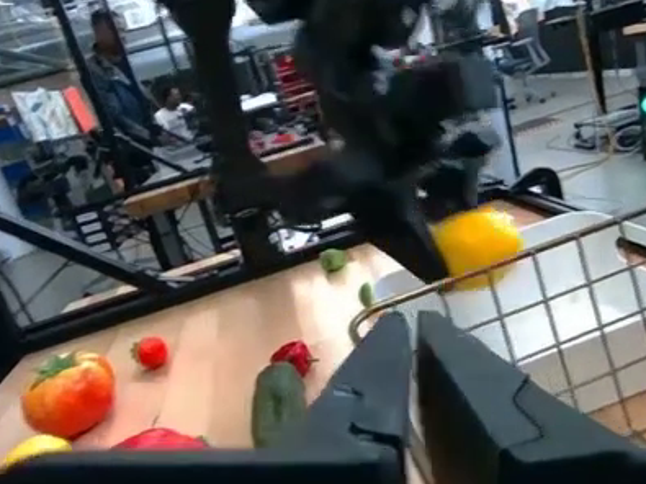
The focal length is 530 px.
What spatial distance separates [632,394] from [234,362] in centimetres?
36.1

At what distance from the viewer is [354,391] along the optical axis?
0.070 meters

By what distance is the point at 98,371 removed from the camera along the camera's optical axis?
1.661ft

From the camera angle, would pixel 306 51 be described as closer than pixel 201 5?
Yes

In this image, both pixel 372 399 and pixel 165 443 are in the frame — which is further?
pixel 165 443

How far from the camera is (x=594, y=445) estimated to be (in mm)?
55

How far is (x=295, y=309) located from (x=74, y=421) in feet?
0.819

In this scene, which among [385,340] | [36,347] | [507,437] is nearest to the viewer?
[507,437]

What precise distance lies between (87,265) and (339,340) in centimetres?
40.5

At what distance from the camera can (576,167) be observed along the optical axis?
11.378 feet

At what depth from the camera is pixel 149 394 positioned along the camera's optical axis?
53.5cm

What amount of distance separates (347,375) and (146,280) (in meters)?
0.736

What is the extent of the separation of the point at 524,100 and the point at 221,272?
4357 mm

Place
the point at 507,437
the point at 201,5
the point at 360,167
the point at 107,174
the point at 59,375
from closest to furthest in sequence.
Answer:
1. the point at 507,437
2. the point at 360,167
3. the point at 59,375
4. the point at 201,5
5. the point at 107,174

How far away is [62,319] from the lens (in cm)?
80.2

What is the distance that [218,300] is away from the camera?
740mm

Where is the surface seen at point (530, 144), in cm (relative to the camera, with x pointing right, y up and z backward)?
(163.4, 76.5, -408.1)

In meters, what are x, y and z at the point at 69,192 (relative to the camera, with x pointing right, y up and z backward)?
(-1.117, 0.221, -2.435)

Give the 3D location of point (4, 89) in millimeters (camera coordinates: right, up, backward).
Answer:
(-2414, 1162, -4197)

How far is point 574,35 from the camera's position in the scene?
11.865ft

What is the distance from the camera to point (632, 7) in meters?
2.925

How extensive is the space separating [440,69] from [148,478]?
0.308 m

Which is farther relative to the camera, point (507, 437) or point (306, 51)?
point (306, 51)
